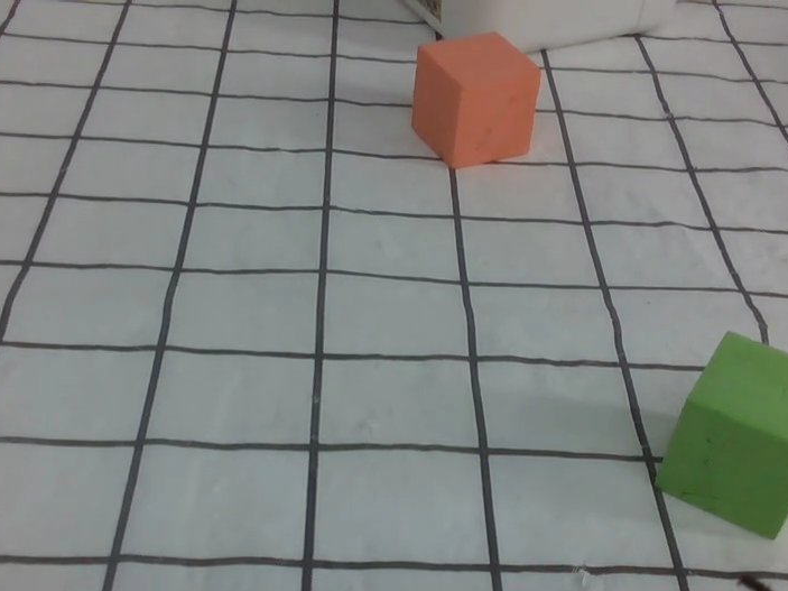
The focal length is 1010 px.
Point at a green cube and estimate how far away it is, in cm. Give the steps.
Position in the image: (750, 436)
Edge pixels: (715, 514), (786, 352)
Size in pixels = √((786 − 715)² + (514 − 352)²) = 177 px
True size ≈ 4.7 cm
Depth = focal length × true size ÷ size in pixels = 1010 × 4.7 ÷ 177 = 26.8 cm
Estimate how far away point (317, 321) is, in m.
0.32
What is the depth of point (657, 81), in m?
0.46
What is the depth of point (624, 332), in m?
0.33
